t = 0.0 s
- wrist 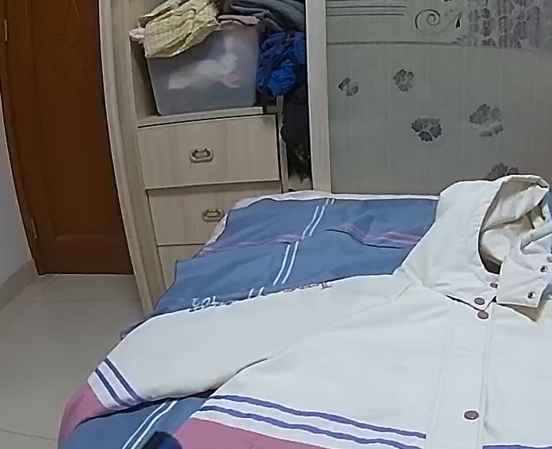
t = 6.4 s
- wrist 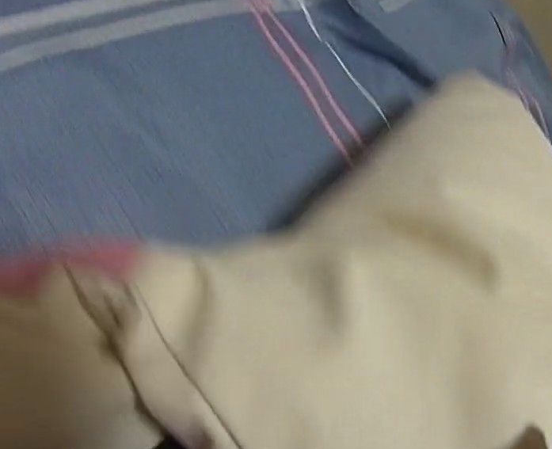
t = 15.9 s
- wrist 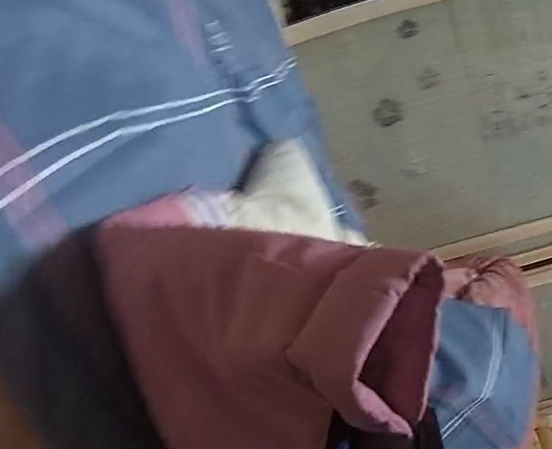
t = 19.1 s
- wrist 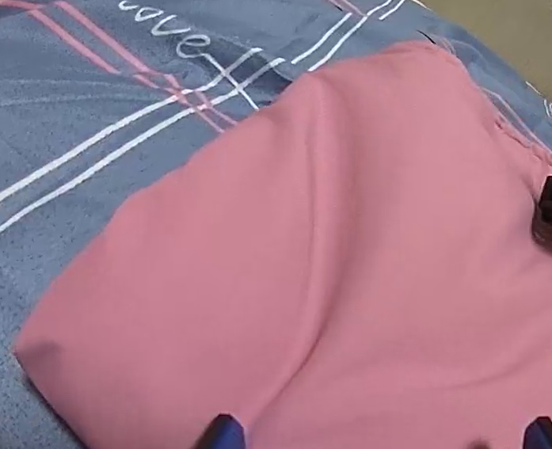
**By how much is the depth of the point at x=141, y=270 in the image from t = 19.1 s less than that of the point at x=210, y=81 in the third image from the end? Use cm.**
4.8

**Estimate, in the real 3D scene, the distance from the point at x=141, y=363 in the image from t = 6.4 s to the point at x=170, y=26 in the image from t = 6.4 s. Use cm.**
13.4

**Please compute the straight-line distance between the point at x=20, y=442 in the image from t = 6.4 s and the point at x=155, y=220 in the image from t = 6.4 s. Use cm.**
7.5

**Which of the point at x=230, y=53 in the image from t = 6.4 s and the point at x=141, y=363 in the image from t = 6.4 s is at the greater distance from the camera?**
point at x=230, y=53 in the image from t = 6.4 s

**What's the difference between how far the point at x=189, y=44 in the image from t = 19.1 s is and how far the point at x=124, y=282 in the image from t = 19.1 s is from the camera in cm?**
15.4

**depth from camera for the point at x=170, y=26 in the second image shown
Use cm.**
17.7

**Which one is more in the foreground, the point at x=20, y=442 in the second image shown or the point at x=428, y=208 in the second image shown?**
point at x=20, y=442 in the second image shown

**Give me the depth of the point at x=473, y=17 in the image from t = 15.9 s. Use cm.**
108.4

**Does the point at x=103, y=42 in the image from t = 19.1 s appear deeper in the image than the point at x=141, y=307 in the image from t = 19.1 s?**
yep

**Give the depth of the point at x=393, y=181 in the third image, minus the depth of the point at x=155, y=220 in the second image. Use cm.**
121.9

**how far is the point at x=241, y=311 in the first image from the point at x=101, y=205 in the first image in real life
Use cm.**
160.5

